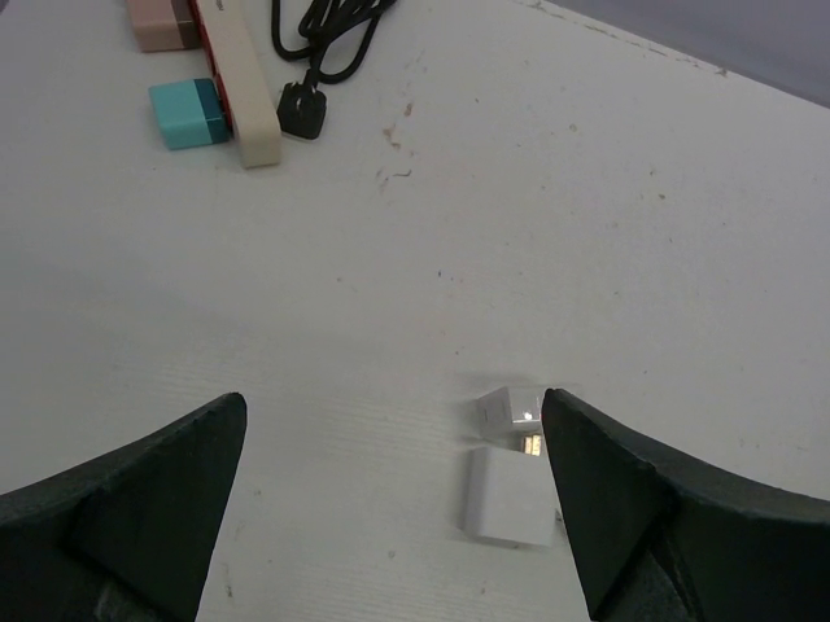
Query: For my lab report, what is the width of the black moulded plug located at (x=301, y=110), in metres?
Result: Around 0.035 metres
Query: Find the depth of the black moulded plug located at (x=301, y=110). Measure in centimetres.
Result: Around 38.0 centimetres
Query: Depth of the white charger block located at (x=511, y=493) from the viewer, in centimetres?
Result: Around 31.9 centimetres
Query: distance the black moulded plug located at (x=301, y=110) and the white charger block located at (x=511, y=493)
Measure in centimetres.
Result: Around 31.2 centimetres
